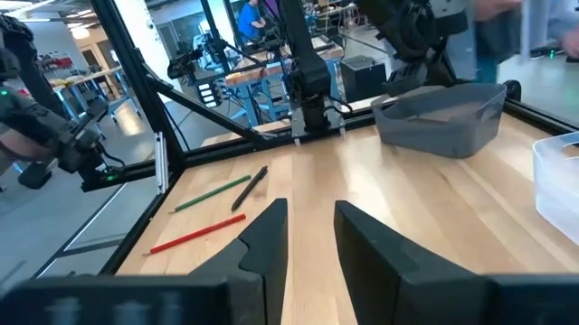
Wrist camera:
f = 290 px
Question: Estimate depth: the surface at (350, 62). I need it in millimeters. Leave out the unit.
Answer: 2581

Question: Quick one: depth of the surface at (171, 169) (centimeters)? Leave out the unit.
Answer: 71.2

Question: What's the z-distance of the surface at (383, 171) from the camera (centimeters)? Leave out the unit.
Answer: 49.6

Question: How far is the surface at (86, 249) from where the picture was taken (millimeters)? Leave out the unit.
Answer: 2065

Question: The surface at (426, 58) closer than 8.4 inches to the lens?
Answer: No

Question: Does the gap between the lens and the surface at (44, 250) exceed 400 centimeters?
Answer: No

